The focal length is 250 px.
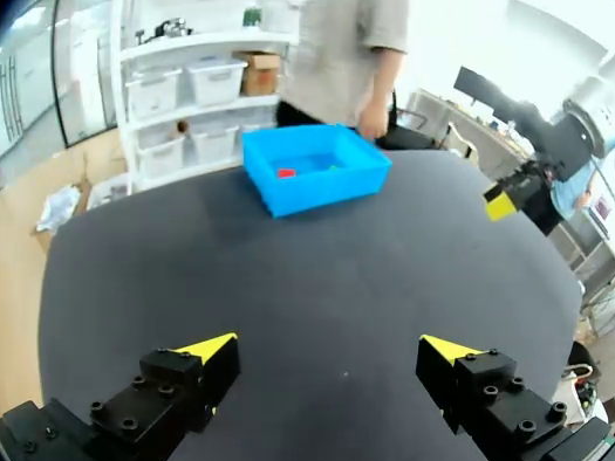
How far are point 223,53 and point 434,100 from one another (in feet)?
7.418

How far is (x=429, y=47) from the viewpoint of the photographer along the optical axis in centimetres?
196.1

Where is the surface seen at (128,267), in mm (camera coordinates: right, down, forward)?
(-248, 45, 272)

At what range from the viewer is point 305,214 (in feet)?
1.293

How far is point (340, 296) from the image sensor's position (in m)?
0.297

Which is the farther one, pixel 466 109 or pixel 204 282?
pixel 466 109

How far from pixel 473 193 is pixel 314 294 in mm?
561

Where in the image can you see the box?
(316, 166)

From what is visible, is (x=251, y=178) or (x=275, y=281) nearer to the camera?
(x=275, y=281)

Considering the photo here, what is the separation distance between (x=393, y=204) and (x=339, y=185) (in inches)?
5.01

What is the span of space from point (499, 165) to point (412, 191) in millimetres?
2816

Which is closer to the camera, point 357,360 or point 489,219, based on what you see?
point 357,360

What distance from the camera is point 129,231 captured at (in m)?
0.313

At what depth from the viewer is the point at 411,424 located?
0.616 ft

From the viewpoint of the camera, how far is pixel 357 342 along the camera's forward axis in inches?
10.09

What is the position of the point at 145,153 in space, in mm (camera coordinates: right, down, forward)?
(-939, -455, 1161)

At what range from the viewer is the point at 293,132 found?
46.3cm

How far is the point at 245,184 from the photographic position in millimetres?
430

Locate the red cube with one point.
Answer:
(285, 173)
